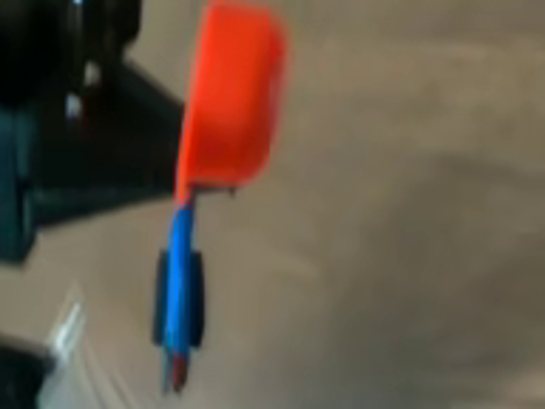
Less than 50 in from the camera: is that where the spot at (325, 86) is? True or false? true
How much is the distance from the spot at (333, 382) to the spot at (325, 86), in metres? That's roughly 0.239 m.
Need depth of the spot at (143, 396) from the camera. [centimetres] Roughly 79.4 cm.
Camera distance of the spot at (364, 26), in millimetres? It's roughly 677 mm from the lens.
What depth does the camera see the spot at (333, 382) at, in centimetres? It's 56.4 cm away.
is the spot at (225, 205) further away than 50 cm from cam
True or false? true
